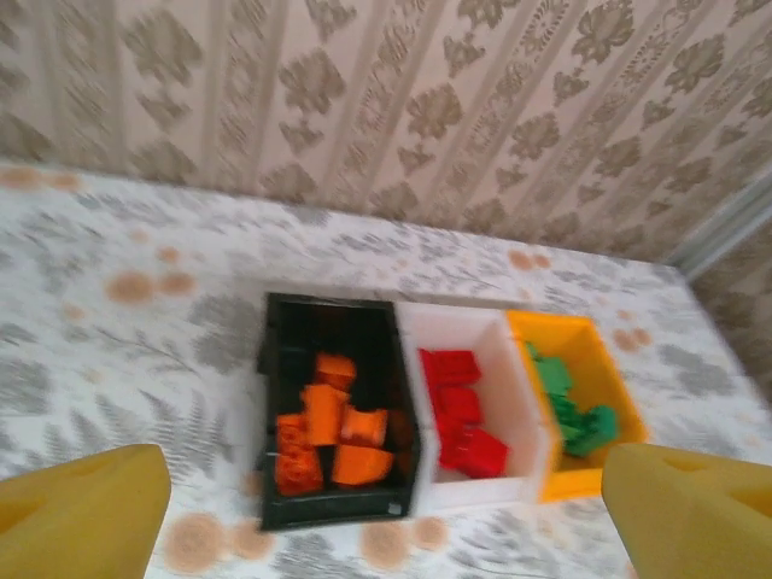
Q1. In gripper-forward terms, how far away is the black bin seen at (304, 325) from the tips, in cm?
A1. Approx. 30.5 centimetres.

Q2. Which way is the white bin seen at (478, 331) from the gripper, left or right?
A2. Right, as far as I can tell.

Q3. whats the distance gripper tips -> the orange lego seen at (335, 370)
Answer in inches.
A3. 13.4 inches away.

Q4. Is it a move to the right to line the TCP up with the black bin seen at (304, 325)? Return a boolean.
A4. false

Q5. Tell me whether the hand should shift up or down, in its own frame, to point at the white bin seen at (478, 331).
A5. In the gripper's frame, the vertical direction toward the white bin seen at (478, 331) is down.

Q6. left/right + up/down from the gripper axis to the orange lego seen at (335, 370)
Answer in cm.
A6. It's 5.2 centimetres left and 18.1 centimetres down in the gripper's frame.

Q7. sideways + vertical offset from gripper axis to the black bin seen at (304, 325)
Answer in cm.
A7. The sideways and vertical offset from the gripper's axis to the black bin seen at (304, 325) is 8.2 centimetres left and 14.5 centimetres down.

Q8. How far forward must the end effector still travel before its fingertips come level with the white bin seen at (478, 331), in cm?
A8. 35.2 centimetres ahead.

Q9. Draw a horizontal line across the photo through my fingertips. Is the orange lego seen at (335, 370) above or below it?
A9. In the photo, the orange lego seen at (335, 370) is above the fingertips.

